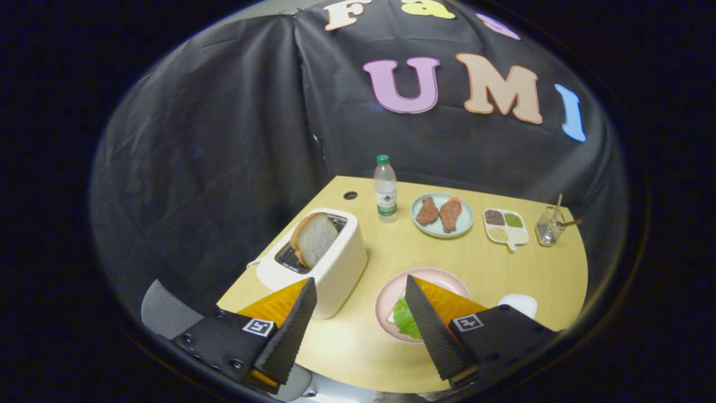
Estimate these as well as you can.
Which is closer to where the photo was taken from, the yellow table at x=486, y=268 or the pale blue plate at x=464, y=221? The yellow table
Nearer to camera: the pink plate at x=391, y=291, or the white toaster at x=321, y=263? The white toaster
Can you tell if the point at x=363, y=191 is closer to the camera than the point at x=476, y=290? (Y/N) N
Depth check: which is nearer the camera, the point at x=461, y=257 or the point at x=386, y=301? The point at x=386, y=301
How much further from the lens than the point at x=274, y=267 is the point at x=229, y=245? Approximately 32.3cm
